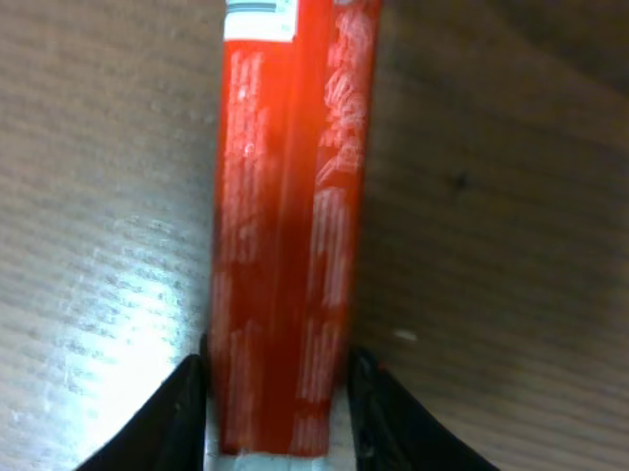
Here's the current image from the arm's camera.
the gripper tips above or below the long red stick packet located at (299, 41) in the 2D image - below
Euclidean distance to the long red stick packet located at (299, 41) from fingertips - 7 centimetres
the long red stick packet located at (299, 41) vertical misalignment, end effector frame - 7 centimetres up
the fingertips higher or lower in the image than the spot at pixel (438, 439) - higher
